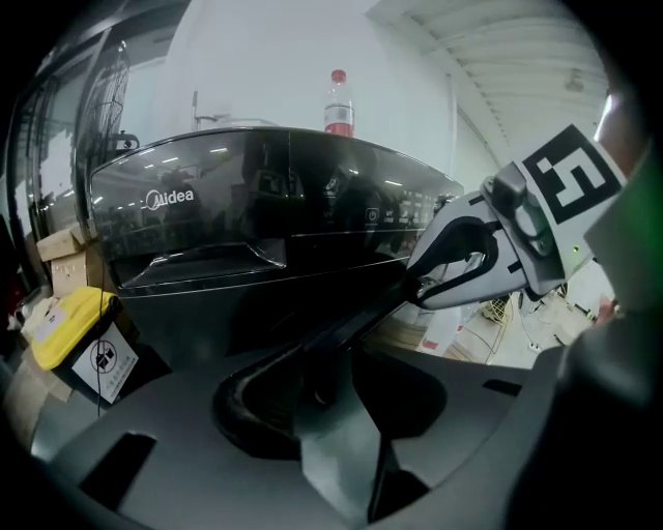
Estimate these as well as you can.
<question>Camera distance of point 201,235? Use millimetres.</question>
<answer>It's 108 millimetres away.</answer>
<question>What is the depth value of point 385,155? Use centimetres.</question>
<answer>14.5 centimetres from the camera.</answer>
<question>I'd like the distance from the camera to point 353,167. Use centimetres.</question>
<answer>The camera is 13.7 centimetres from point 353,167.</answer>
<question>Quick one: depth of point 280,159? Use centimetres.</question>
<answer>Somewhere near 11.3 centimetres.</answer>
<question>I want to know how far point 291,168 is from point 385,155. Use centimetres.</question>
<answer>It comes to 10.5 centimetres.</answer>
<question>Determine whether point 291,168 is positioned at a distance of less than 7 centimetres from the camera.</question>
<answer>no</answer>
